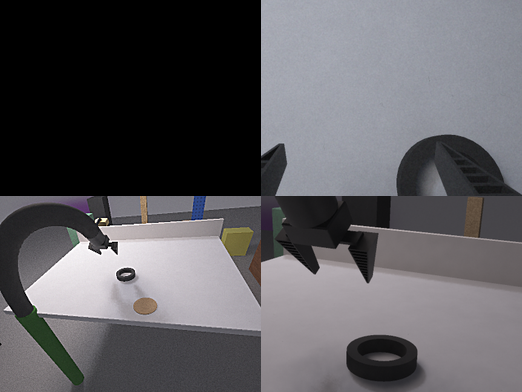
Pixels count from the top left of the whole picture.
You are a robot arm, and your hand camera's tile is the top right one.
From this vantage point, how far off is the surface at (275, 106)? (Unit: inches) 10.1
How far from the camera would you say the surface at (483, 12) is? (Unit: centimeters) 32.5
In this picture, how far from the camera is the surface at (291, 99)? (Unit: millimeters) 261
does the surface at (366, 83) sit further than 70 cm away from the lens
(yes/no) No.
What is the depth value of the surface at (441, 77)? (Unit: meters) 0.295
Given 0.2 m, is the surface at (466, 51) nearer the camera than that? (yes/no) No.
